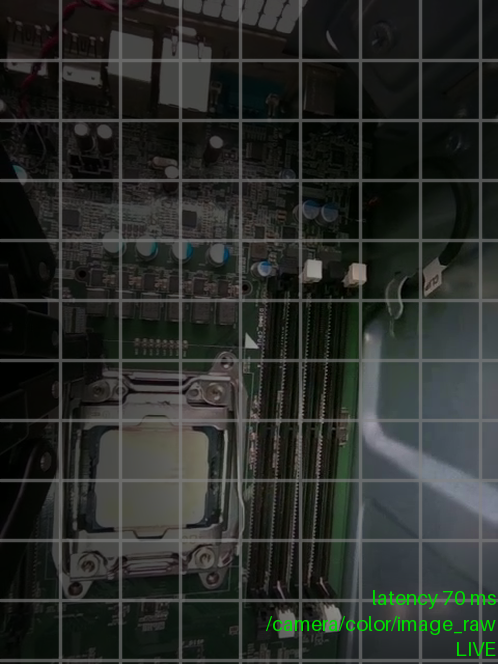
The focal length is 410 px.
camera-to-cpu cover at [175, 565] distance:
16.7 cm
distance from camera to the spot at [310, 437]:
18.3 cm
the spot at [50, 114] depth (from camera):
15.7 cm
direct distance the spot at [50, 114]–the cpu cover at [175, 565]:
18.6 cm
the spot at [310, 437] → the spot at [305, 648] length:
10.1 cm
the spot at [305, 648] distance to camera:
18.9 cm
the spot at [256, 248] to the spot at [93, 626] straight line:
17.1 cm
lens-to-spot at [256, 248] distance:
17.6 cm
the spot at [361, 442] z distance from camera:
18.9 cm
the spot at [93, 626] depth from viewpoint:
16.7 cm
